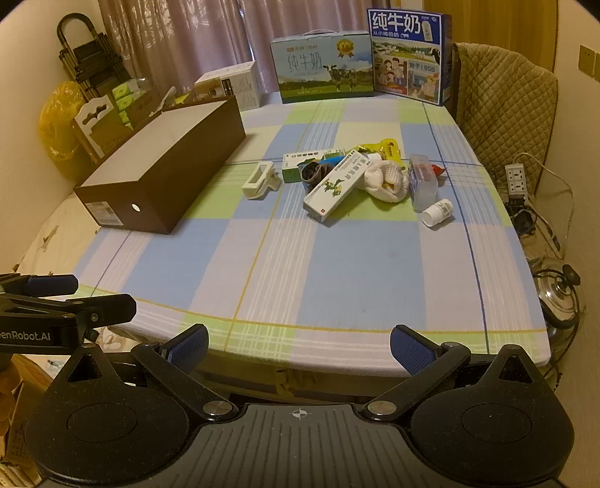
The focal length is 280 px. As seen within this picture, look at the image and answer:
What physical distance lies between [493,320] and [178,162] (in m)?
0.53

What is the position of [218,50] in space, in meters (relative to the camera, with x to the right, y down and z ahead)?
(-0.527, -1.335, 1.370)

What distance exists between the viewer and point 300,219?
0.42 m

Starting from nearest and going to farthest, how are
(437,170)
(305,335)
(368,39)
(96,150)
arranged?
(305,335), (437,170), (368,39), (96,150)

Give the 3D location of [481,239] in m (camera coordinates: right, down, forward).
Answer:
(0.259, -0.028, 0.342)

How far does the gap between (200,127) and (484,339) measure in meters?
0.56

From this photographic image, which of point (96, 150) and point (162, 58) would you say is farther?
point (162, 58)

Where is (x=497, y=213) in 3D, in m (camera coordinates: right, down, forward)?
(0.317, -0.074, 0.368)

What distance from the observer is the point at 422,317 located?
0.29 metres

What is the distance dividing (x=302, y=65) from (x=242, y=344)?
72.1 centimetres

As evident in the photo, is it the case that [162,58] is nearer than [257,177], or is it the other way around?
[257,177]

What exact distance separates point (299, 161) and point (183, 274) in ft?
0.89

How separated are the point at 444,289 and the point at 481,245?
103 millimetres

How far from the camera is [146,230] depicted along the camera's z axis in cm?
45.7

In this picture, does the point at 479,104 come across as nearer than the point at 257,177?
No

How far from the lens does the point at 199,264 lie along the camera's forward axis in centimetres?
39.1

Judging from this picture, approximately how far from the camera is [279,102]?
30.01 inches

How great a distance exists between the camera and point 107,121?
3.793 ft

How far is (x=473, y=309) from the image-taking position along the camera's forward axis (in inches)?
11.05

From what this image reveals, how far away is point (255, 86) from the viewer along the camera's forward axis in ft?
2.30

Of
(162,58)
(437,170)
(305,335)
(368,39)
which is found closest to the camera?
(305,335)

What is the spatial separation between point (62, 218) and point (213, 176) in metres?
1.35

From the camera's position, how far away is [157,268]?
15.75 inches
